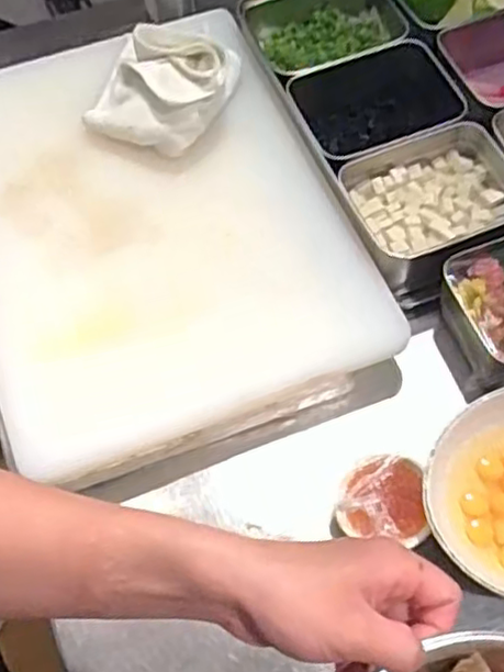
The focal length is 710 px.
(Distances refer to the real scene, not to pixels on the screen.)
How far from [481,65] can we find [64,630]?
2.057ft

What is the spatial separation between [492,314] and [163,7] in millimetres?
469

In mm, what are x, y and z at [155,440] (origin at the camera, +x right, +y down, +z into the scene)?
(-69, 76, 511)

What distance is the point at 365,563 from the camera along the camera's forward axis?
0.33m

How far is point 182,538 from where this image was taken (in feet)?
1.09

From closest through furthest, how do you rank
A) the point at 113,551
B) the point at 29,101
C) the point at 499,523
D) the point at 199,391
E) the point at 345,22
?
1. the point at 113,551
2. the point at 499,523
3. the point at 199,391
4. the point at 29,101
5. the point at 345,22

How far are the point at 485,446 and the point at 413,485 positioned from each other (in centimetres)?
5.9

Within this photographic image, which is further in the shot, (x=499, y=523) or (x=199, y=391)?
(x=199, y=391)

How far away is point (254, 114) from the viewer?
642 millimetres

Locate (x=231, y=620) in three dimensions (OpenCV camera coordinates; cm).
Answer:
(-1.0, 13.8, 33.3)

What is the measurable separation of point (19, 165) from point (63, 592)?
15.68 inches

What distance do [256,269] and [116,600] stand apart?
29.9 cm

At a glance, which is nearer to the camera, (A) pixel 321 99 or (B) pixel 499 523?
(B) pixel 499 523

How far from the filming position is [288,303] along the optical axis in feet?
1.80

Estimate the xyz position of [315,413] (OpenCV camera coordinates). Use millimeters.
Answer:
(50, 61, 552)

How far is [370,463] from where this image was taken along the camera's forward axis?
0.50m

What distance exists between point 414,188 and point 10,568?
43.5 centimetres

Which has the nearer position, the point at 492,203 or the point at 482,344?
the point at 482,344

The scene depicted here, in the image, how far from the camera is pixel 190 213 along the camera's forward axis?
0.60m

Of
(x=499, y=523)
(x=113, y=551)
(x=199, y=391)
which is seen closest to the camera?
(x=113, y=551)

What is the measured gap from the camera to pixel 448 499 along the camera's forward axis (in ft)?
1.55

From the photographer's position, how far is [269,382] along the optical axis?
51.5 centimetres

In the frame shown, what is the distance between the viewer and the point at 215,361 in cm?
53.3
